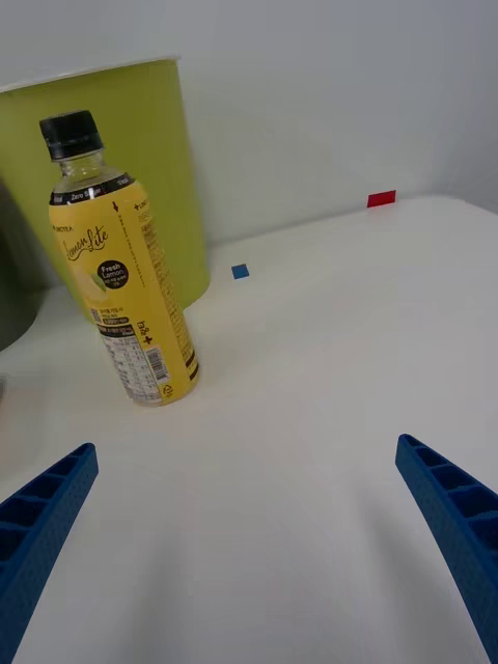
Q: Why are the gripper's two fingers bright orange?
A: They aren't orange; they're blue.
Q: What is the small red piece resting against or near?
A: The small red piece is next to the white wall at the back of the white surface.
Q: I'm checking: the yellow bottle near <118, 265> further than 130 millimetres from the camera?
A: yes
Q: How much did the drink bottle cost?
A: Can't tell from the photo.
